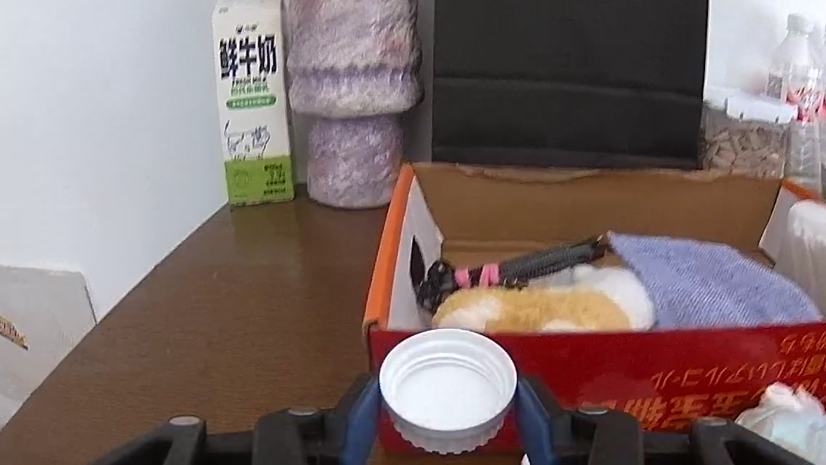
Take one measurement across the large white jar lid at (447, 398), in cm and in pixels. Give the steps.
Real span ≈ 3.3 cm
Edges: (447, 329), (447, 452)
Span in the image = 452 - 329 = 123 px
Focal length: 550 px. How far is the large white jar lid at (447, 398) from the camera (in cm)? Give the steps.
Depth = focal length * real span / span in the image = 550 * 3.3 / 123 = 14.8 cm
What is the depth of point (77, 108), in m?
0.616
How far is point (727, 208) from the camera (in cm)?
42.3
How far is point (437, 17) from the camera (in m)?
0.458
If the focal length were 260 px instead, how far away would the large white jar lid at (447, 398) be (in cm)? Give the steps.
Depth = focal length * real span / span in the image = 260 * 3.3 / 123 = 7.0 cm
